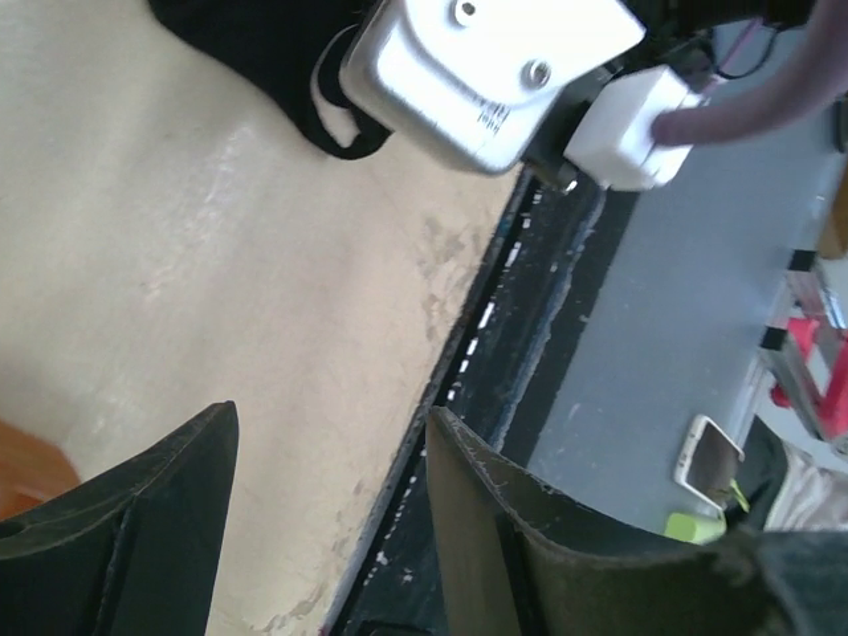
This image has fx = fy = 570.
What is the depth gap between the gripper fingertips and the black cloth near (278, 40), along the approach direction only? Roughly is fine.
0.17 m
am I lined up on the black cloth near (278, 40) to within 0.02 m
no
